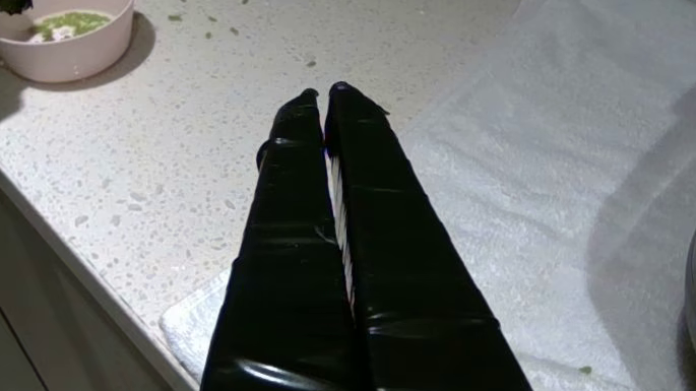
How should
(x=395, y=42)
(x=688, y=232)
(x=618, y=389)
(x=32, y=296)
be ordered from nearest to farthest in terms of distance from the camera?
(x=618, y=389)
(x=688, y=232)
(x=395, y=42)
(x=32, y=296)

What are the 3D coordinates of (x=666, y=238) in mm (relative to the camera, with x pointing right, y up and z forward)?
(180, -23, 404)

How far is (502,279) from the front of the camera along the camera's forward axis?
377mm

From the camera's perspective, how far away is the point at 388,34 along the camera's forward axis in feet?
1.750

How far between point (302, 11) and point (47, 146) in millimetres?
238

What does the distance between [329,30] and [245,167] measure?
16.5 centimetres

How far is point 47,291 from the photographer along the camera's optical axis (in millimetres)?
723

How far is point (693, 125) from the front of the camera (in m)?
0.467

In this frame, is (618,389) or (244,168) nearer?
(618,389)

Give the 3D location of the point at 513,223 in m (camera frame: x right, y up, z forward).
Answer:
(0.095, -0.016, 0.404)

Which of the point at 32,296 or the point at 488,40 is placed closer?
the point at 488,40

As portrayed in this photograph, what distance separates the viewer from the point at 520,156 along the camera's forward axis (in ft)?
1.444

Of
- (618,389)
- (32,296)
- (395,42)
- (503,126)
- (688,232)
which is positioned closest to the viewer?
(618,389)

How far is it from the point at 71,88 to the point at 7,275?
0.300m

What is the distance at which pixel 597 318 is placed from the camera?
36.5 cm

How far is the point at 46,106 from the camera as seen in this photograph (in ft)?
1.498

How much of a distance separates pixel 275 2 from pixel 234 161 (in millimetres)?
194

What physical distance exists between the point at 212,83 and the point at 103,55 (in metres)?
0.084

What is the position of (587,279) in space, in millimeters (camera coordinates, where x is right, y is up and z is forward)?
(128, -45, 381)

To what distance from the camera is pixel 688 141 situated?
1.498 feet

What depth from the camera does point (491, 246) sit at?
39.1 cm

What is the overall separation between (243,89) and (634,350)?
0.969 feet

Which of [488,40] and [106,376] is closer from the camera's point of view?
[488,40]
